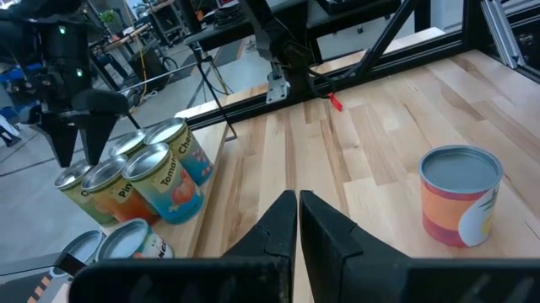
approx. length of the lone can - 104 millimeters.
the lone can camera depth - 234 millimeters.
